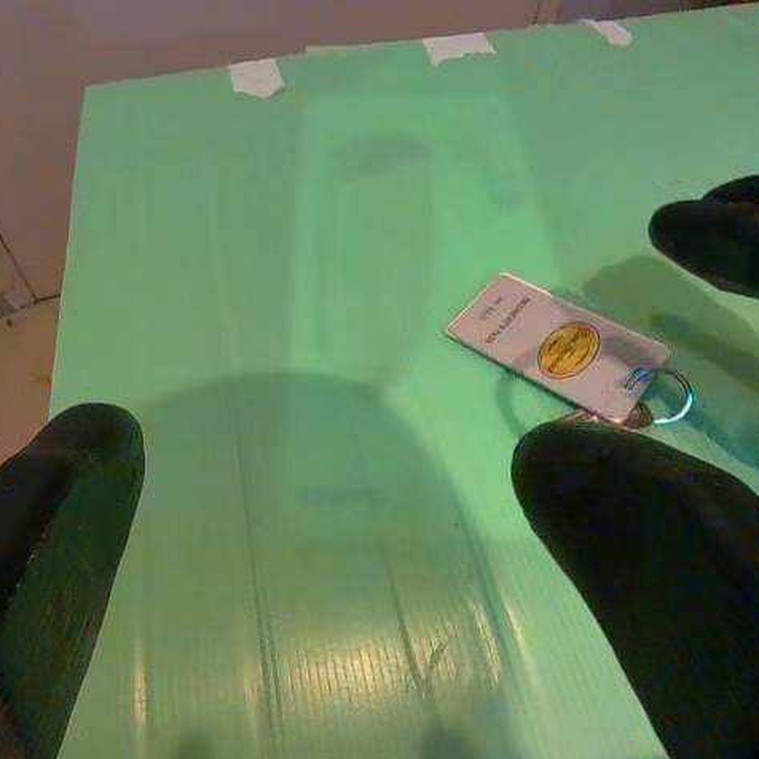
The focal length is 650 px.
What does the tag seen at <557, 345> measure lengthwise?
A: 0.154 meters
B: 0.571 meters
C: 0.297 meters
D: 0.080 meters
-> D
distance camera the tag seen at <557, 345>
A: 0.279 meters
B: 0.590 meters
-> A
